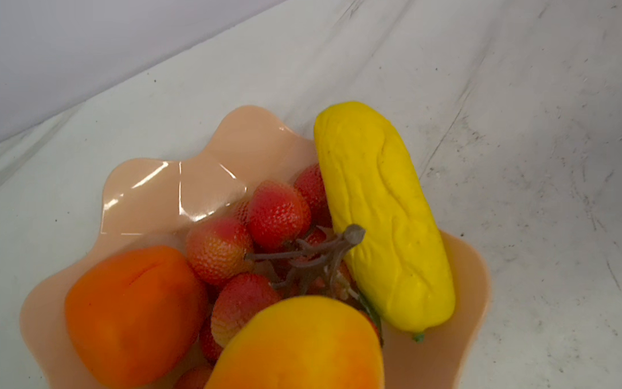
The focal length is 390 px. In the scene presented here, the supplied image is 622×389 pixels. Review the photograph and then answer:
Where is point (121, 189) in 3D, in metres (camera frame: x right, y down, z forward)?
(-0.131, -0.003, 0.259)

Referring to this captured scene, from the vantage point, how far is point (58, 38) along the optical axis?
0.399 m

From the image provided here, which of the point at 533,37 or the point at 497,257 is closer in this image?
the point at 497,257

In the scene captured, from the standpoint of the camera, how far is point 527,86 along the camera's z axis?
329 mm

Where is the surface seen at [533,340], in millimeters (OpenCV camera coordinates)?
(128, 80, 230)

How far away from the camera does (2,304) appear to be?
0.300 metres

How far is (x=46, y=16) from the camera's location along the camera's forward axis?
1.248ft

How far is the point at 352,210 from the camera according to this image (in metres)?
0.190

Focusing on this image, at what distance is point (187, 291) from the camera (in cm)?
20.6

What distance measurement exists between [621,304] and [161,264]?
0.264m

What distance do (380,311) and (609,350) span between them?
0.466 feet

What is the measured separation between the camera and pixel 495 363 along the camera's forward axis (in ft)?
0.745

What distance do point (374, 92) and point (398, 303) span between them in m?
0.224

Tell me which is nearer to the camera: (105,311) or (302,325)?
(302,325)

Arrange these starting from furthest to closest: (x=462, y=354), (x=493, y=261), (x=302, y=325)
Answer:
(x=493, y=261) → (x=462, y=354) → (x=302, y=325)

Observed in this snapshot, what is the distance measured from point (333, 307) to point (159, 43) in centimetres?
44.2

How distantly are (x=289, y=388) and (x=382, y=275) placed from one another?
107 millimetres

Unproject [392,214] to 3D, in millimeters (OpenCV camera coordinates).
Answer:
(37, 9, 181)

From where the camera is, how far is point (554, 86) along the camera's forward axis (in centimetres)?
32.5

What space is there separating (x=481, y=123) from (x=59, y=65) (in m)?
0.432

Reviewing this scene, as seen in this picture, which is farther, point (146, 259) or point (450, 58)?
point (450, 58)

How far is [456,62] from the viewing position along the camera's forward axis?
0.357 m

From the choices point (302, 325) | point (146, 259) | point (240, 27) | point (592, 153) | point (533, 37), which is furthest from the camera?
point (240, 27)
